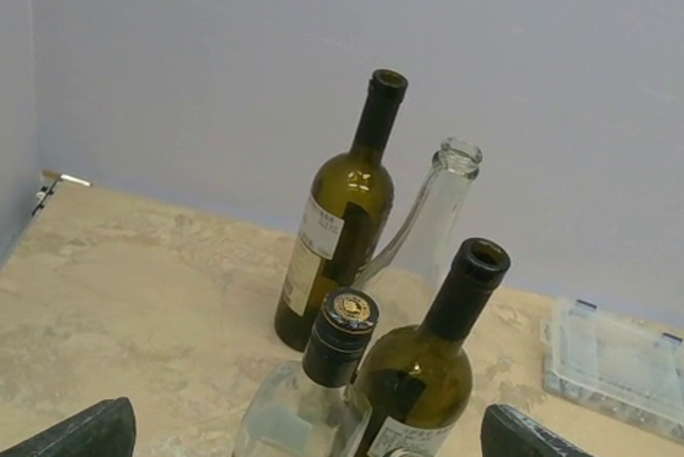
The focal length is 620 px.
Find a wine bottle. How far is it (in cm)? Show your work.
Position in the image: (349, 206)
Opposite edges: (319, 306), (388, 71)
Size in the image = sqrt((388 - 319)**2 + (306 - 71)**2) = 245 px
Real size ~ 22.2 cm
Depth = focal length * real size / size in the image = 620 * 22.2 / 245 = 56.2 cm
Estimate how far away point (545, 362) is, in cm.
74.2
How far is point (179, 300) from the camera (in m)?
0.662
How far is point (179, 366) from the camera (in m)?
0.602
